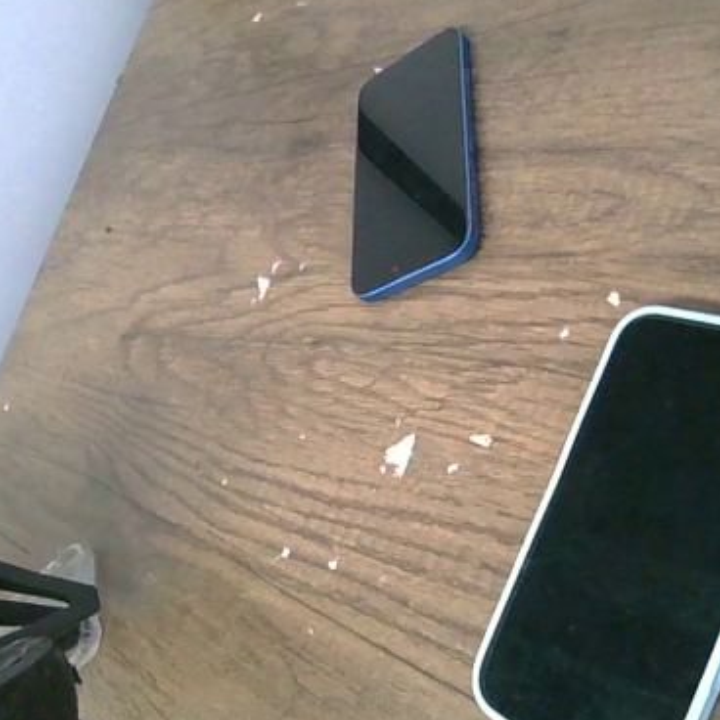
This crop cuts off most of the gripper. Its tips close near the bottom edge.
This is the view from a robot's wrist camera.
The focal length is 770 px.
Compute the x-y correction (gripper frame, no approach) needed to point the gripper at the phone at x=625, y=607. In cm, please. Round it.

Move the gripper 6 centimeters right and 8 centimeters down.

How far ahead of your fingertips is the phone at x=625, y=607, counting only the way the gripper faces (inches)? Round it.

It's 5 inches.

